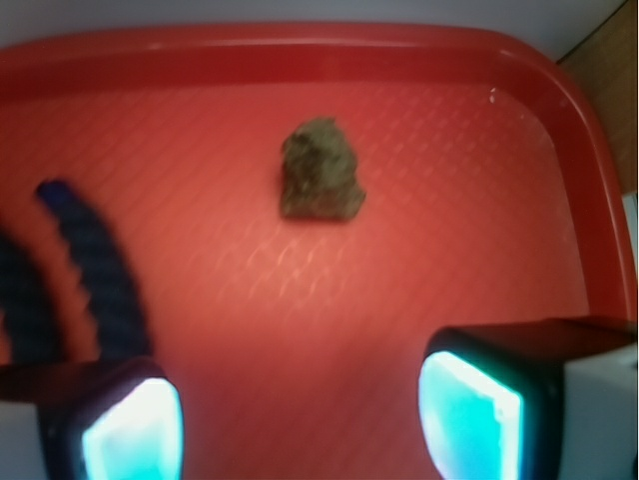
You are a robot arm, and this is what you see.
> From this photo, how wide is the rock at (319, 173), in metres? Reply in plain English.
To fit around the rock at (319, 173), the fingers should spread 0.026 metres.
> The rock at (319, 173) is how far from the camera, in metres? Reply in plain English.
The rock at (319, 173) is at a depth of 0.106 metres.
